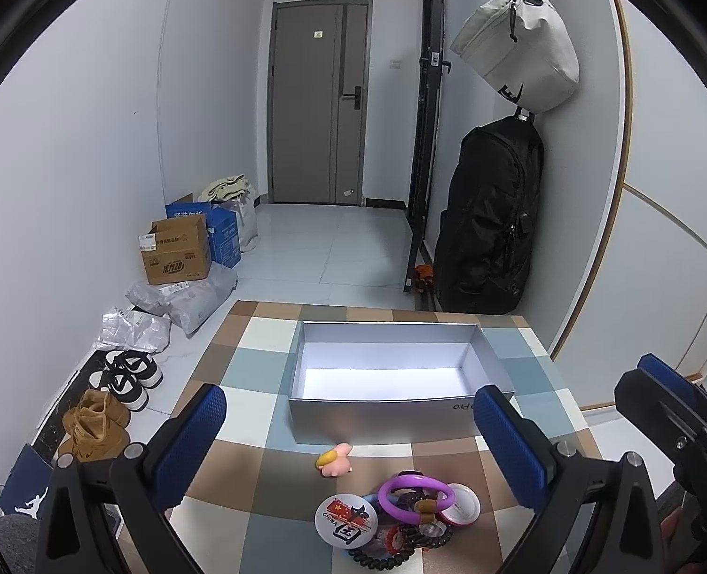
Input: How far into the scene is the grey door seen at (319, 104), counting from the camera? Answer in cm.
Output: Maybe 207.7 cm.
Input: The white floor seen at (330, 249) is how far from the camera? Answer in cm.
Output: Close to 164.0 cm.
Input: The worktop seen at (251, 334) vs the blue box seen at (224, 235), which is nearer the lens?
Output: Looks like the worktop.
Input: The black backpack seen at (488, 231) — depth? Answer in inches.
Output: Around 19.5 in.
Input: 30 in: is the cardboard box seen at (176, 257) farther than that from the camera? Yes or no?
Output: yes
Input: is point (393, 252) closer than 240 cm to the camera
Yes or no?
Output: yes
